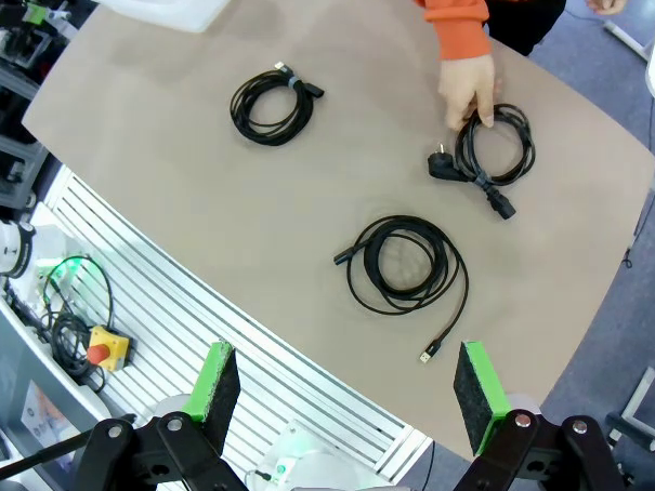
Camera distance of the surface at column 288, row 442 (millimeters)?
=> ~675 mm
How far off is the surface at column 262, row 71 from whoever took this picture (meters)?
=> ~0.613 m
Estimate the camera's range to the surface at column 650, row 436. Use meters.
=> ~0.901 m
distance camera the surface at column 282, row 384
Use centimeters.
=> ~69.9 cm
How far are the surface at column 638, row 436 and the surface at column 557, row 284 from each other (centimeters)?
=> ~107.2 cm
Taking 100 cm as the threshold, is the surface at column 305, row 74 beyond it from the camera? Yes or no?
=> no
